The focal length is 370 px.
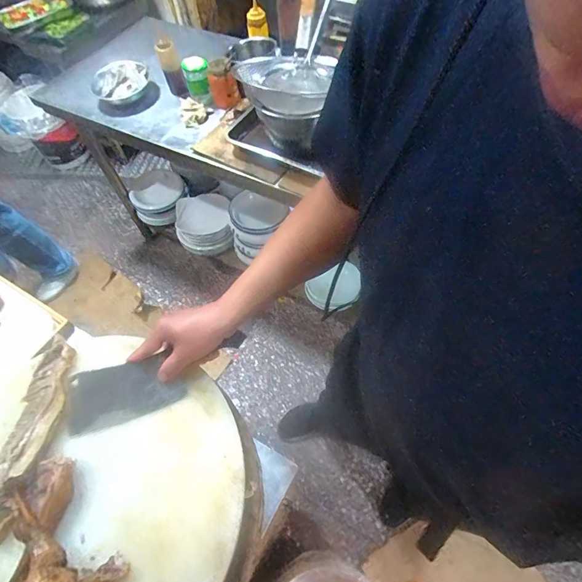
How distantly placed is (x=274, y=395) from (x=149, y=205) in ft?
2.984

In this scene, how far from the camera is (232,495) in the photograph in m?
0.495

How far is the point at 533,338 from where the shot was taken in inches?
17.24

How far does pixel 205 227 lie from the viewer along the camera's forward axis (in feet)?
4.724

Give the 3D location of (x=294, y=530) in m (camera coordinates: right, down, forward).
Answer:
(0.011, 0.761, 1.190)

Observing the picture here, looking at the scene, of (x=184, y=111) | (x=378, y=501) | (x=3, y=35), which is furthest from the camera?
(x=3, y=35)

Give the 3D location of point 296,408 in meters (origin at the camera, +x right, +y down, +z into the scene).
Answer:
(0.019, 0.436, 1.395)

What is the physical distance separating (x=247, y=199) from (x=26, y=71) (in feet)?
4.207

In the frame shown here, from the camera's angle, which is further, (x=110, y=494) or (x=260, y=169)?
(x=260, y=169)

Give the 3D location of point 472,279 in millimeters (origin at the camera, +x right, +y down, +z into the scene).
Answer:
(228, -14, 469)

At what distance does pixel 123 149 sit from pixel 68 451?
1.641m

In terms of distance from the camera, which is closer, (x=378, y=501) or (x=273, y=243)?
(x=273, y=243)

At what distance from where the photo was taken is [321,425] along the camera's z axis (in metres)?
1.376

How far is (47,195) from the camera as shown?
5.559ft

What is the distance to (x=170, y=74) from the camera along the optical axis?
43.92 inches

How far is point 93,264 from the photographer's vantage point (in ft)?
5.346

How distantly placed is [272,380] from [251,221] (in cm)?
61.7

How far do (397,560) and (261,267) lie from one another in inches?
40.57

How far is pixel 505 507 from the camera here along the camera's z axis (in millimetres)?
400

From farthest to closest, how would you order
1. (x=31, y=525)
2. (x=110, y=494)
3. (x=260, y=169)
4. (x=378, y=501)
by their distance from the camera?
(x=378, y=501), (x=260, y=169), (x=110, y=494), (x=31, y=525)

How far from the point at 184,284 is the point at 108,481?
1.120m

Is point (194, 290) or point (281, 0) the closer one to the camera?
point (281, 0)

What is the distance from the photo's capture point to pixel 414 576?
1.019 metres
